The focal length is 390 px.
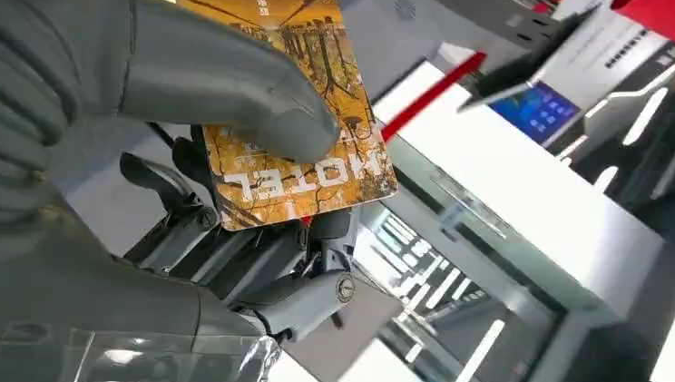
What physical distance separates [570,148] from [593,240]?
4419 millimetres

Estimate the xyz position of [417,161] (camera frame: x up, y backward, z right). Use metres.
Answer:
(0.272, -3.647, 0.731)

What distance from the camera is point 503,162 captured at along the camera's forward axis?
3.508m

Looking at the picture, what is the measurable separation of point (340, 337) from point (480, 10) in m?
1.145

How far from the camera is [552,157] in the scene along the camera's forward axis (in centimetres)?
365.6

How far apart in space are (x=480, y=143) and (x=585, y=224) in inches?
43.42

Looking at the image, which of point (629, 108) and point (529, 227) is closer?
point (529, 227)

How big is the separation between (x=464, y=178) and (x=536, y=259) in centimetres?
93.2

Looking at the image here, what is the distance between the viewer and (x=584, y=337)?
3363 mm

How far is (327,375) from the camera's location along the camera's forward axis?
0.987 metres

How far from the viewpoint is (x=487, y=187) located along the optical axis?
3353 millimetres

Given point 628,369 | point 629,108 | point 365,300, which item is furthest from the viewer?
point 629,108

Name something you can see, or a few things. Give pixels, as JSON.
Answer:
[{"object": "card", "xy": [304, 183]}]

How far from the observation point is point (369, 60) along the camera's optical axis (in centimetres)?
285.7

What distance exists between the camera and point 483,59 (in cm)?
143.9

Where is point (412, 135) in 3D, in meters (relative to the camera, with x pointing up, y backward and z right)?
(0.478, -3.458, 0.645)

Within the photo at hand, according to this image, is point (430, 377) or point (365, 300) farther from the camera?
point (430, 377)

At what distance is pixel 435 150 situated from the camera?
11.243 feet
